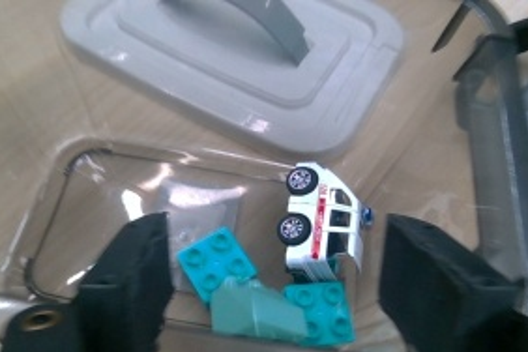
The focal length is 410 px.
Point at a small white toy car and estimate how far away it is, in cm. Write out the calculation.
Pixel: (326, 218)
Edge pixels: (314, 280), (334, 174)
Size in the image = √((334 - 314)² + (280 - 174)²) = 108 px
True size ≈ 5.7 cm
Distance = focal length × true size / size in the image = 410 × 5.7 / 108 = 21.6 cm
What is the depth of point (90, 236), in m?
0.244
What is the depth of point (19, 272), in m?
0.233
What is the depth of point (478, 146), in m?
0.145
